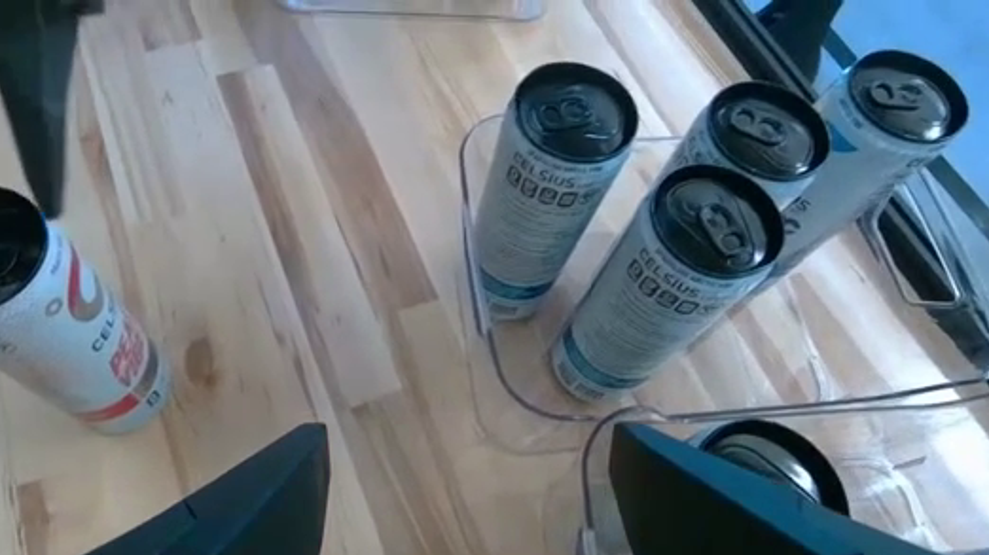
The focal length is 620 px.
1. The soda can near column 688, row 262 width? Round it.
About 5 cm, judging by the image.
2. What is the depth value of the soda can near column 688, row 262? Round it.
Somewhere near 24 cm.
